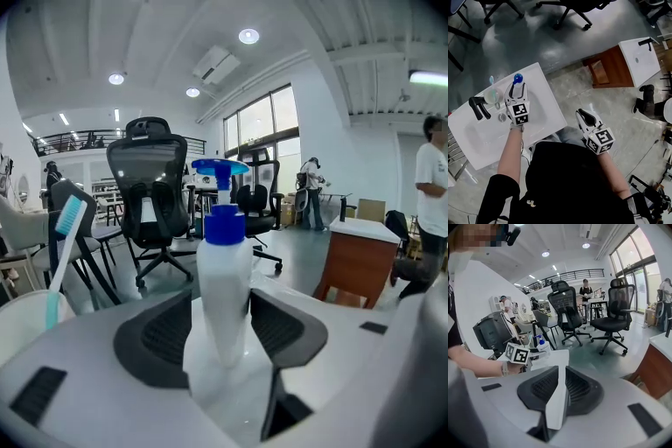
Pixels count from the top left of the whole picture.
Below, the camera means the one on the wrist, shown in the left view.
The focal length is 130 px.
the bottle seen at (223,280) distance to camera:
7.6 centimetres.
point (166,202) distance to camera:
82.7 centimetres.
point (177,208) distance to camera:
85.6 centimetres.
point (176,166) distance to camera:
74.3 centimetres.
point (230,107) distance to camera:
437.3 centimetres.
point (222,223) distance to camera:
8.4 centimetres.
